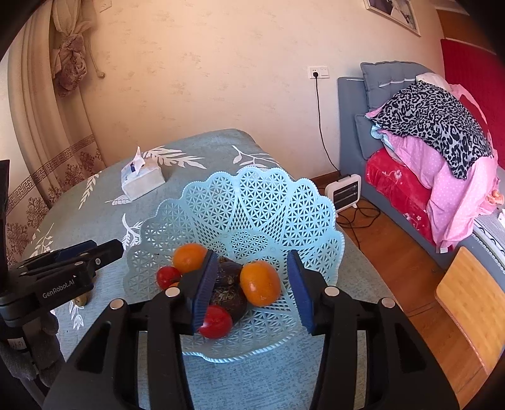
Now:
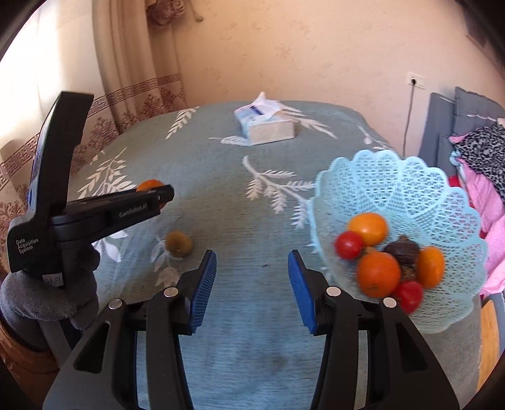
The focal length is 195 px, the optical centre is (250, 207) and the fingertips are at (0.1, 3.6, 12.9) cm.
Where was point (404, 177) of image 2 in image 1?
[243, 191]
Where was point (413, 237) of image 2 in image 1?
[259, 250]
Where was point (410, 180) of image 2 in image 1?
[249, 192]
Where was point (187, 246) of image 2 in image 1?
[83, 300]
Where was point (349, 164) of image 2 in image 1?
[178, 202]
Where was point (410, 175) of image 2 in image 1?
[249, 187]
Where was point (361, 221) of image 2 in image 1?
[179, 254]
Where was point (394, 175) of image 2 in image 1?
[231, 194]
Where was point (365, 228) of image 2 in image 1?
[184, 259]
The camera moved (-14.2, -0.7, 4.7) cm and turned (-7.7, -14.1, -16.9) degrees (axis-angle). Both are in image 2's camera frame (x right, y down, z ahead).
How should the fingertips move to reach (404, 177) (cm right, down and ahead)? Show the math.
In image 1: (243, 191)
Lens distortion: too large to triangulate
Depth by eye ≈ 19.3 cm
Right of the camera ≈ 20.3 cm
Down from the camera ≈ -3.9 cm
Offset = (right, down, depth) − fingertips = (20.3, -3.9, 19.3) − (0.1, 3.6, 12.9) = (20.2, -7.5, 6.4) cm
Between the fingers? no
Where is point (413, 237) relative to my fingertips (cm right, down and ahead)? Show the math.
In image 1: (259, 250)
Lens distortion: too large to triangulate
Depth by eye ≈ 16.4 cm
Right of the camera ≈ 19.1 cm
Down from the camera ≈ 3.5 cm
Offset = (right, down, depth) − fingertips = (19.1, 3.5, 16.4) − (0.1, 3.6, 12.9) = (19.0, -0.1, 3.5) cm
Between the fingers? no
